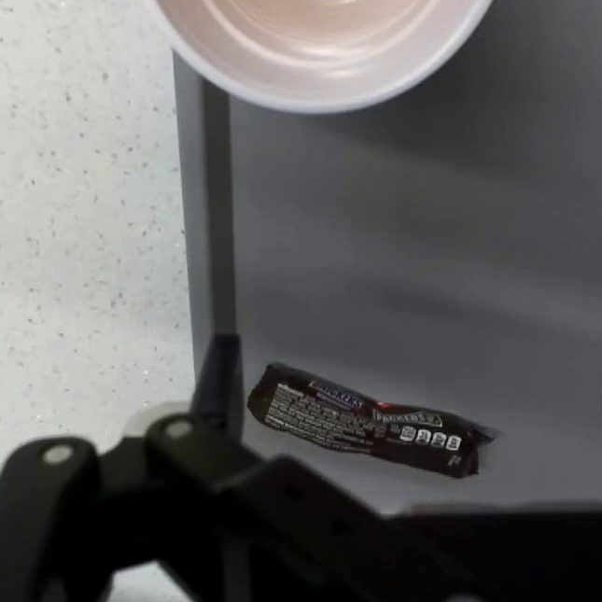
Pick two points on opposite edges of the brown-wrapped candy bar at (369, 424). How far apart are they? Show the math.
True size ~ 2.9 cm
Endpoints: (361, 453), (376, 400)
Apparent size = sqrt((376 - 361)**2 + (453 - 400)**2) = 55 px
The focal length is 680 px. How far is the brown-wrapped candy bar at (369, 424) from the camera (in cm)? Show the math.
Depth = focal length * true size / apparent size = 680 * 2.9 / 55 = 35.9 cm
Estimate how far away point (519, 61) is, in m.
0.282
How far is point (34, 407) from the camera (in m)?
0.392
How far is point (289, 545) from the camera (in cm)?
8.2
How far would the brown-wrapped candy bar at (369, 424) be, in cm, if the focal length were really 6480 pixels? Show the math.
Depth = focal length * true size / apparent size = 6480 * 2.9 / 55 = 341.7 cm
